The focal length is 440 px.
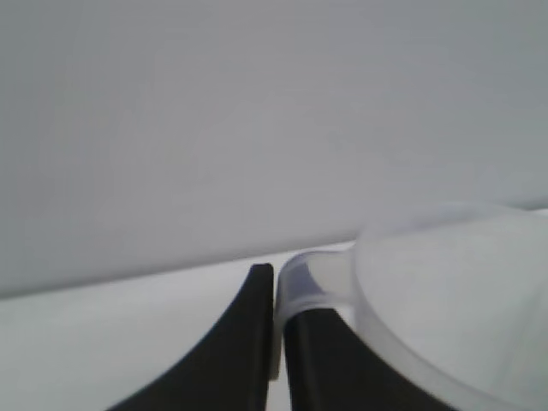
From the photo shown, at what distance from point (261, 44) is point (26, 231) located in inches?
8.26

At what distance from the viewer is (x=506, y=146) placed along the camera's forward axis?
1.202ft

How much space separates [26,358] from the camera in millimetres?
296

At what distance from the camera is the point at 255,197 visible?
346 mm

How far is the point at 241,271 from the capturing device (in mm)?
352

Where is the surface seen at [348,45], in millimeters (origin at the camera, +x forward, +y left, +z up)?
(278, -43, 93)

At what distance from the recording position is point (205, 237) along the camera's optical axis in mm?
358

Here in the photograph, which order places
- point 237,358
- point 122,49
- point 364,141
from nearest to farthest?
point 237,358
point 122,49
point 364,141

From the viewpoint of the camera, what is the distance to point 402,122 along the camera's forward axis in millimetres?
331

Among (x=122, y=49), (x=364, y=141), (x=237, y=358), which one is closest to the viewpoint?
(x=237, y=358)

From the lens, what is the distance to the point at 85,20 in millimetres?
237

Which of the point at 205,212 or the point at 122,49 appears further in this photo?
the point at 205,212

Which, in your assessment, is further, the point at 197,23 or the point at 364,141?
the point at 364,141

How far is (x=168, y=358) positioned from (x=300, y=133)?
17.8 cm

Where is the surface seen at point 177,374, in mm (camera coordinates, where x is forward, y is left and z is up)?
(70, 16, -28)

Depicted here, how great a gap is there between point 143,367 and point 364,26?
25.6 cm

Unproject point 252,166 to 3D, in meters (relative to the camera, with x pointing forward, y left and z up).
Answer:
(0.328, 0.020, 0.021)

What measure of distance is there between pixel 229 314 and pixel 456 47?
0.875 feet

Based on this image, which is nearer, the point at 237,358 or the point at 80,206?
the point at 237,358

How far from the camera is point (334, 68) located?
0.288 m

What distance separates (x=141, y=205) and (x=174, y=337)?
0.098m

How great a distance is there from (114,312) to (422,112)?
0.269 meters

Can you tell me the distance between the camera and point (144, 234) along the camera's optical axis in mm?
343
